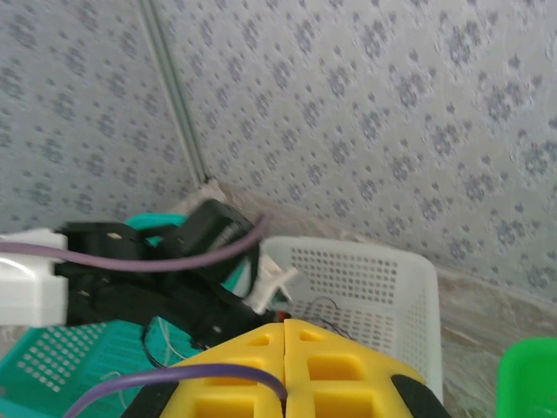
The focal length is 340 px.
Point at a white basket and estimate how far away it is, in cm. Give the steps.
Location: (381, 287)
Edges: (273, 237), (440, 333)
Size in the image = √((440 - 273)² + (333 - 237)²) = 193 px
Actual size ≈ 27.0 cm
Distance = focal length × actual size / size in the image = 340 × 27.0 / 193 = 47.6 cm
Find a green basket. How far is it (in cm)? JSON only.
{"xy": [526, 376], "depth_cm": 37.9}
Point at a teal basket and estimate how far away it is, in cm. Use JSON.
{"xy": [55, 363], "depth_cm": 48.9}
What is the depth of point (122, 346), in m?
0.55
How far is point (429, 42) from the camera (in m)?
0.43
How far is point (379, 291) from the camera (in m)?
0.53
